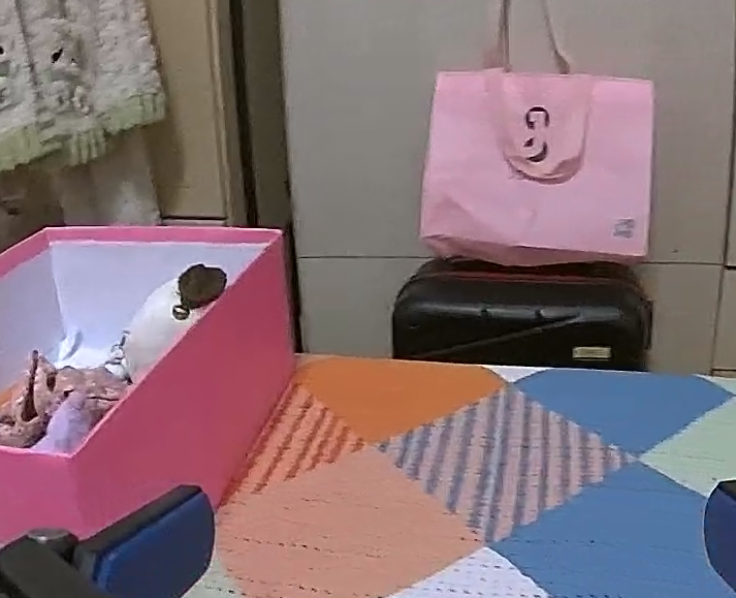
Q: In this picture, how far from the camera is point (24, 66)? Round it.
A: 102 cm
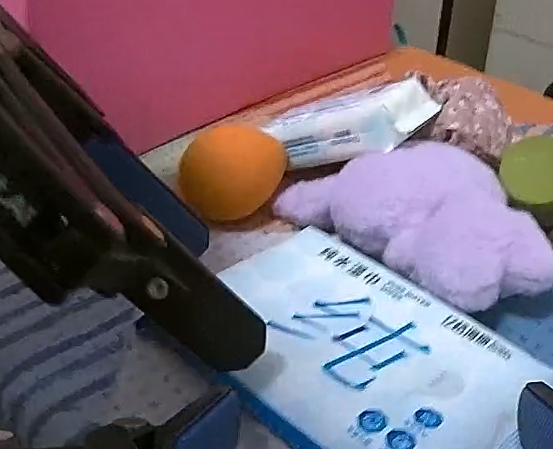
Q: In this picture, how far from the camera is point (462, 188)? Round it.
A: 23 cm
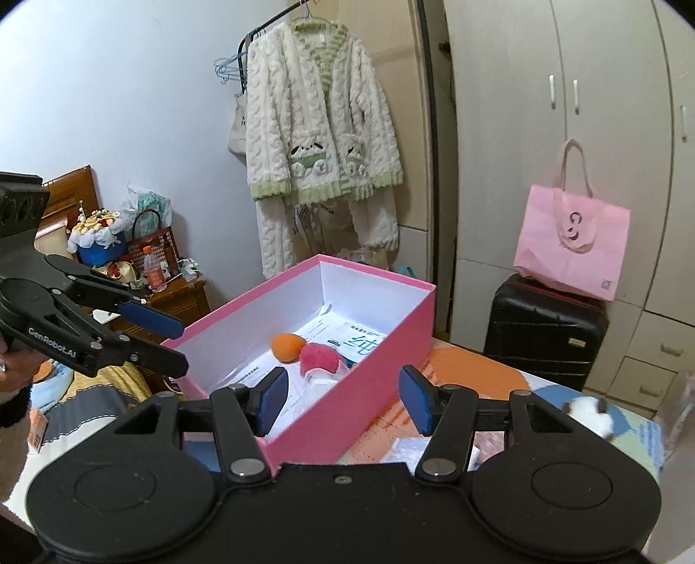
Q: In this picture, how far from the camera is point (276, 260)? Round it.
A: 107 cm
